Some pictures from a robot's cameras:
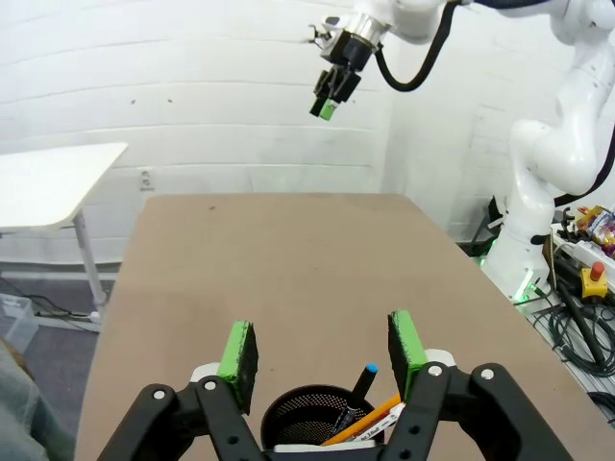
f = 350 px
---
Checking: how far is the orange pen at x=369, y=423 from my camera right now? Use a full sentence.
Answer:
Along the camera's viewing axis, the orange pen at x=369, y=423 is 20.5cm out.
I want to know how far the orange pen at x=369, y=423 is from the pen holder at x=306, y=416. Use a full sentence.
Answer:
The straight-line distance between the orange pen at x=369, y=423 and the pen holder at x=306, y=416 is 6.3cm.
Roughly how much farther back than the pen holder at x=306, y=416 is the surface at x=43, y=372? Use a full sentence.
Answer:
The additional distance from the camera to the surface at x=43, y=372, beyond the pen holder at x=306, y=416, is 89.2cm.
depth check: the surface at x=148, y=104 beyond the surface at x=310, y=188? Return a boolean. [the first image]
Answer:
False
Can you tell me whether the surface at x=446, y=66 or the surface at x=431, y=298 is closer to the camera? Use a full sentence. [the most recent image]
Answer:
Of the surface at x=431, y=298 and the surface at x=446, y=66, the one nearer the lens is the surface at x=431, y=298.
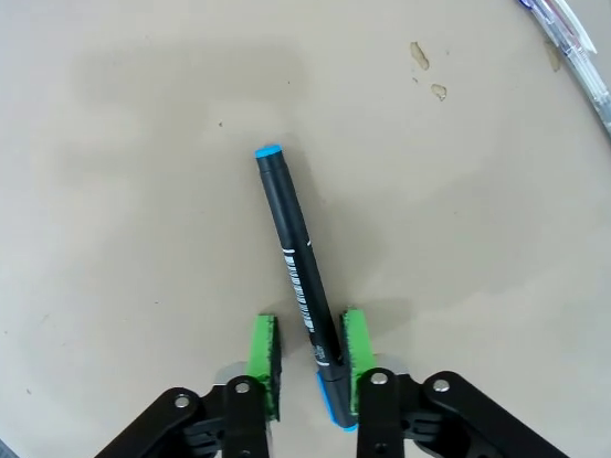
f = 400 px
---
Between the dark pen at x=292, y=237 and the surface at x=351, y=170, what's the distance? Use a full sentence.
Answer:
Going straight from the dark pen at x=292, y=237 to the surface at x=351, y=170 covers 3.1cm.
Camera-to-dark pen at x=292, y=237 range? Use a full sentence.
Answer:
The distance from the camera to the dark pen at x=292, y=237 is 13.6cm.
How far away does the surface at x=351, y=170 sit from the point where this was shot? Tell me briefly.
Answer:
The camera is separated from the surface at x=351, y=170 by 13.8cm.
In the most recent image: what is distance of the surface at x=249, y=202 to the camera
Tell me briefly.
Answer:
The surface at x=249, y=202 is at a depth of 14.0cm.
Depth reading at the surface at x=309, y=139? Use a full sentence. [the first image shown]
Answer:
The range from the camera to the surface at x=309, y=139 is 168.7cm.
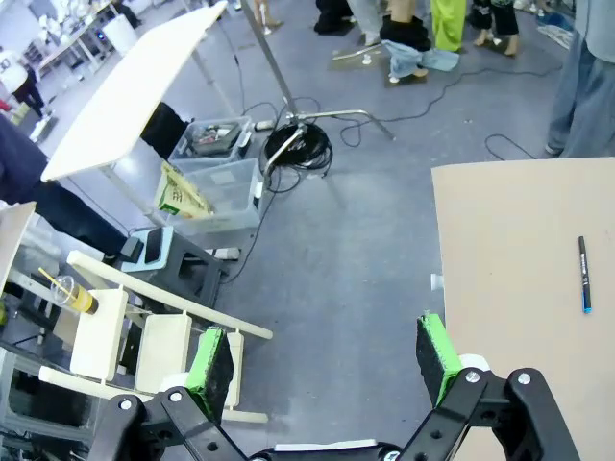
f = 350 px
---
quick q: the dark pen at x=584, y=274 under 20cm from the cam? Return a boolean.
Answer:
False
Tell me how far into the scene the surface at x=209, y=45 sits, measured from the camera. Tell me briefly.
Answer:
Measured from the camera, the surface at x=209, y=45 is 338.3cm away.
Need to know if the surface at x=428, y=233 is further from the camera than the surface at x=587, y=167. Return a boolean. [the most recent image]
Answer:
True
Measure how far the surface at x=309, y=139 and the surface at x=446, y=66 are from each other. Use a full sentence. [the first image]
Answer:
Between the surface at x=309, y=139 and the surface at x=446, y=66, the distance is 83.3cm.
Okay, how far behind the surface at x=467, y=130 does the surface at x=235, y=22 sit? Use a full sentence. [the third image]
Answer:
Relative to the camera, the surface at x=235, y=22 is deeper than the surface at x=467, y=130 by 179.4cm.
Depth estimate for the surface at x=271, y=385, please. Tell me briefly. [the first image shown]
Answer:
The surface at x=271, y=385 lies at roughly 33.8cm from the camera.
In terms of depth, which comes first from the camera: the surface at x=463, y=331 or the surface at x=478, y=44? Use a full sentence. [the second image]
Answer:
In the comparison between the surface at x=463, y=331 and the surface at x=478, y=44, the closer to the camera is the surface at x=478, y=44.
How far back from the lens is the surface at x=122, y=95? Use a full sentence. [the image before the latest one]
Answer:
The camera sees the surface at x=122, y=95 at a depth of 12.4cm.
